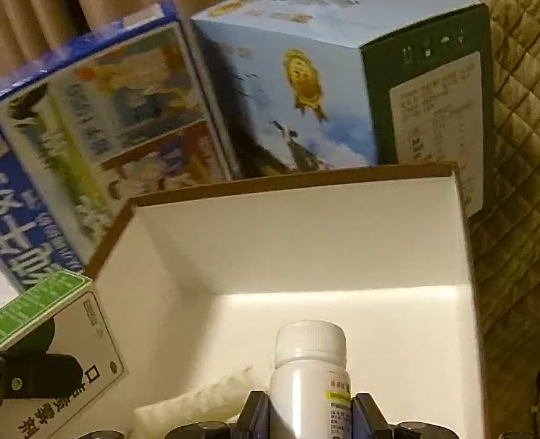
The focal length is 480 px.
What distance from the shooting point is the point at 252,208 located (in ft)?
1.173

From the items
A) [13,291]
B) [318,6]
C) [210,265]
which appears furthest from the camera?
[13,291]

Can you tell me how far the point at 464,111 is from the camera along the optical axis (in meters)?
0.339

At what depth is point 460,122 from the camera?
1.122 ft

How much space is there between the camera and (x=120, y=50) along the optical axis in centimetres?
39.6

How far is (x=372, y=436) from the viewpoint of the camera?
0.322 feet

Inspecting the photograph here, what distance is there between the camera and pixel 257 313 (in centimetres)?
40.2

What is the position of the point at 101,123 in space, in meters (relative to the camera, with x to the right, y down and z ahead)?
(-0.156, -0.092, 0.428)

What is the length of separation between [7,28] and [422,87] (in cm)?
153.8

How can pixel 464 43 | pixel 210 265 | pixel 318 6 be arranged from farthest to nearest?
pixel 210 265, pixel 318 6, pixel 464 43

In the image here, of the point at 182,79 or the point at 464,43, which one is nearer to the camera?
the point at 464,43

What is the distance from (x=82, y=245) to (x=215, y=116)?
0.193 meters

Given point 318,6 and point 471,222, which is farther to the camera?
point 471,222

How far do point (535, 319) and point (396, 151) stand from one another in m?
0.421

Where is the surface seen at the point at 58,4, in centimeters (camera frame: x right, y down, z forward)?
(-65.4, -67.9, 129.8)

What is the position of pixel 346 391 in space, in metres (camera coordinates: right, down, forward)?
(0.022, 0.049, 0.133)

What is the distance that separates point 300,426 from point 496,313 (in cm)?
54.3

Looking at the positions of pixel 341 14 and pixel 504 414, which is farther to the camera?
pixel 504 414

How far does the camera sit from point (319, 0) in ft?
1.258

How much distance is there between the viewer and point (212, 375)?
1.191 feet

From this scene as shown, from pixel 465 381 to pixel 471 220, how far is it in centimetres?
16.7

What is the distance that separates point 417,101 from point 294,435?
0.252 meters

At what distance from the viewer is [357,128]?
0.318 meters
